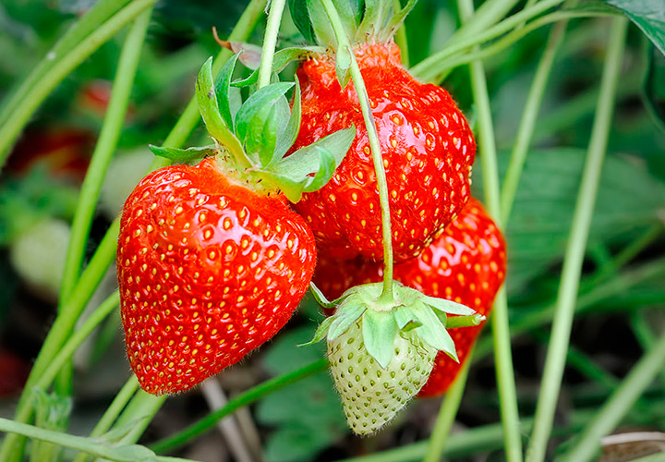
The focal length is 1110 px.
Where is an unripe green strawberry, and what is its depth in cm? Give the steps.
Pixel: (386, 347)
Edge pixels: (342, 403), (427, 296)
Span in the image = sqrt((427 - 342)**2 + (403 - 296)**2) = 137 px
Real span ~ 2.2 cm
Distance from the camera = focal length * real span / span in the image = 1110 * 2.2 / 137 = 17.8 cm
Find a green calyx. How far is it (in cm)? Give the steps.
Pixel: (261, 135)
Edge pixels: (197, 96), (332, 176)
Span in the image = sqrt((332 - 197)**2 + (176 - 96)**2) = 157 px
Real span ~ 2.5 cm
Distance from the camera = focal length * real span / span in the image = 1110 * 2.5 / 157 = 17.7 cm
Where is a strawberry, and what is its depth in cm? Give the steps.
Pixel: (220, 238)
Edge pixels: (156, 394), (284, 83)
Span in the image = sqrt((284 - 156)**2 + (394 - 83)**2) = 336 px
Real span ~ 5.5 cm
Distance from the camera = focal length * real span / span in the image = 1110 * 5.5 / 336 = 18.2 cm
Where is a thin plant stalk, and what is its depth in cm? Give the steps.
Pixel: (100, 165)
Edge pixels: (58, 390), (150, 7)
Span in the image = sqrt((150 - 58)**2 + (390 - 7)**2) = 394 px
Real span ~ 8.1 cm
Distance from the camera = focal length * real span / span in the image = 1110 * 8.1 / 394 = 22.8 cm
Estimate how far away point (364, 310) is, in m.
0.18
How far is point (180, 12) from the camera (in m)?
0.28
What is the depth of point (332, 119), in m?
0.19
